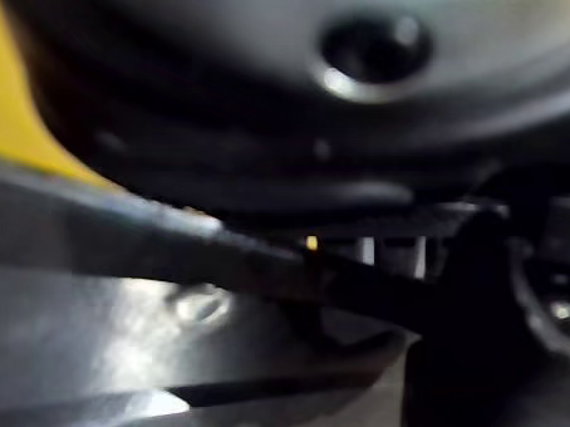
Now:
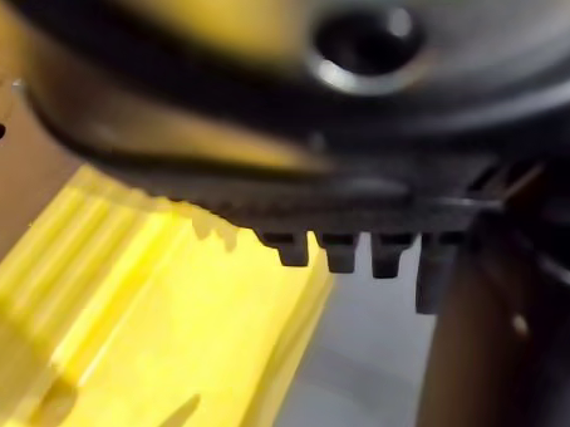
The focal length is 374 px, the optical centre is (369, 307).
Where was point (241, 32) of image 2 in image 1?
moved
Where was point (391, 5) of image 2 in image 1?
moved
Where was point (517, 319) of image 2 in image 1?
moved
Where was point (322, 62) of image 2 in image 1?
moved
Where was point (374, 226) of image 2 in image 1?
on the gripper
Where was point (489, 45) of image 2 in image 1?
moved
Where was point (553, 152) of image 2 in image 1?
on the gripper
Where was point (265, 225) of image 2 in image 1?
on the gripper
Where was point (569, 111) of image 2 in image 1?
on the gripper
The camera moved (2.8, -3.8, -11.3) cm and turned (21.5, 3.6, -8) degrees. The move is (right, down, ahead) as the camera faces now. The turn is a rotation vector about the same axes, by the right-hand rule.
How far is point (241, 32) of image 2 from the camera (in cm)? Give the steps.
Same point in image 1: it moved, so can't triangulate
Depth ≈ 4.3 cm
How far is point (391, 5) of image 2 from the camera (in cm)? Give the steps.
Same point in image 1: it moved, so can't triangulate
Depth ≈ 4.0 cm
